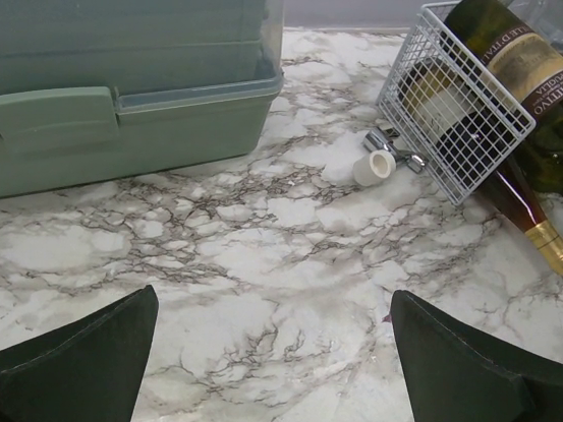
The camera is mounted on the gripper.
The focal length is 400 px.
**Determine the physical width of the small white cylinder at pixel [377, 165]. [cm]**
3.4 centimetres.

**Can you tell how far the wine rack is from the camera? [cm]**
47.5 centimetres.

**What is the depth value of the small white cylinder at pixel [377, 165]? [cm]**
47.8 centimetres.

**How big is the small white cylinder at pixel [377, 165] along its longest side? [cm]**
5.3 centimetres.

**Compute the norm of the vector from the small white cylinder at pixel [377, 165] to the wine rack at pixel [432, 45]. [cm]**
15.9 centimetres.

